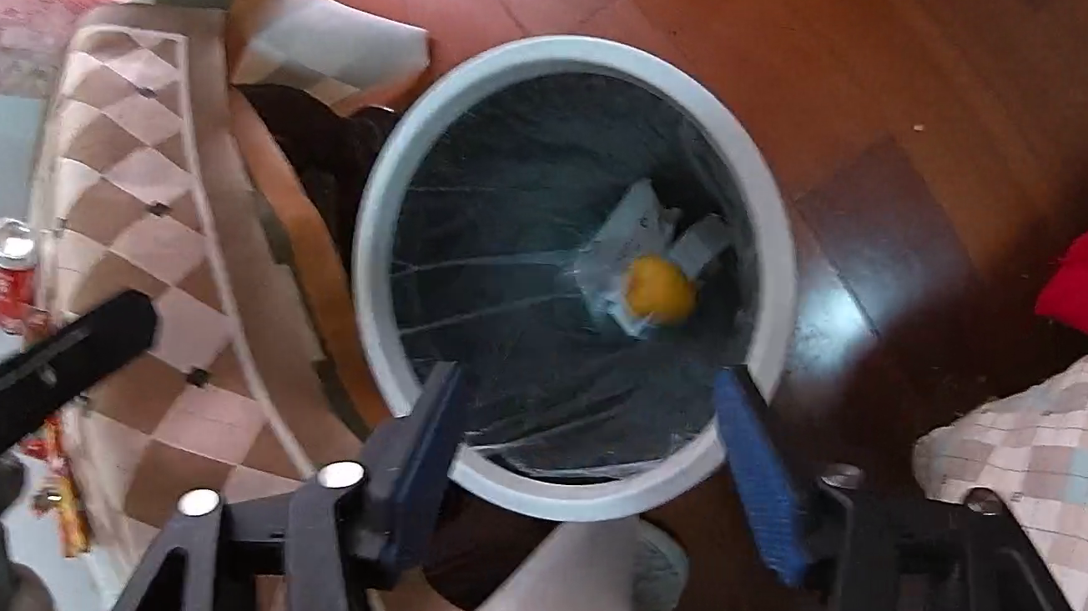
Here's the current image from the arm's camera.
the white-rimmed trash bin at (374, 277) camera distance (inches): 11.5
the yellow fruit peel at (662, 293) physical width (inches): 2.6
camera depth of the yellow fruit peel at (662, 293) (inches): 16.8
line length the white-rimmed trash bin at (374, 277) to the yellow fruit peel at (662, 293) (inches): 9.2
